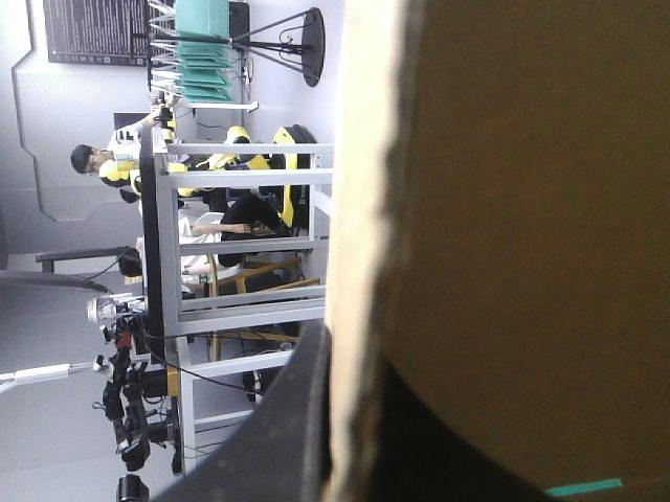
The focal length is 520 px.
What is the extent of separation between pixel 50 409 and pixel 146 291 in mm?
2288

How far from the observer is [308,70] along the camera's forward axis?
3587 millimetres

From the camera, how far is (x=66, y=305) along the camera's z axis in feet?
14.639

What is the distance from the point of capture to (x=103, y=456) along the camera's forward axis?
320.8 cm

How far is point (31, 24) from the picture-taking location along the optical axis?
495.0cm

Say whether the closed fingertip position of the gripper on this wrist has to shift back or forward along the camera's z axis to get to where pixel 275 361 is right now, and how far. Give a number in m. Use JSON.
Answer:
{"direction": "forward", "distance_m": 1.964}

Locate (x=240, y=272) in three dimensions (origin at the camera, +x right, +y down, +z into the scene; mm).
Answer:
(-621, 326, 3556)

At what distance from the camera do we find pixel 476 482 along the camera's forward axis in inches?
2.38

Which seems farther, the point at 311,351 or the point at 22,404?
the point at 22,404

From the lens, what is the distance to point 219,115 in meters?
5.351

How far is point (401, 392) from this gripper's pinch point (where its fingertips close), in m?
0.036

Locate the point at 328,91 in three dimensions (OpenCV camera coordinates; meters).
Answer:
(-0.015, -0.866, 3.343)

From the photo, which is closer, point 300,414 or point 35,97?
point 300,414

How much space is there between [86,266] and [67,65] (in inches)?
148.56

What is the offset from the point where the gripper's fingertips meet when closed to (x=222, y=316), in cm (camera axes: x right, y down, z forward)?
(-41.1, 31.5, 184.5)

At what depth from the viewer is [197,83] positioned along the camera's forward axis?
3.492 m

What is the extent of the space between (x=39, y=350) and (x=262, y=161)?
230.6cm

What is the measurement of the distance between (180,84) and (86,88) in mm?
2281

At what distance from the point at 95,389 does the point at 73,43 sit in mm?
3338

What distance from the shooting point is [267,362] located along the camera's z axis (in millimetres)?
2064

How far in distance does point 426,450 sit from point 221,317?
1.960 m

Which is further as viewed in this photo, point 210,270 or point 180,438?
point 210,270

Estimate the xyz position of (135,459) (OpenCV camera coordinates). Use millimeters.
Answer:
(-703, 848, 1887)

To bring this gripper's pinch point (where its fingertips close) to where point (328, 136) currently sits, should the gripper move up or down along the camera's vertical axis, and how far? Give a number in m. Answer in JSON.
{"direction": "up", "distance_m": 0.614}

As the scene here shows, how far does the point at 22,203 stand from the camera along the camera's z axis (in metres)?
5.427

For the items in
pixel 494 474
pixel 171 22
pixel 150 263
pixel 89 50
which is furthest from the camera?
pixel 89 50

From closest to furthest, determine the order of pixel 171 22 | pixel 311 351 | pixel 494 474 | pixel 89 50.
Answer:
pixel 494 474, pixel 311 351, pixel 171 22, pixel 89 50
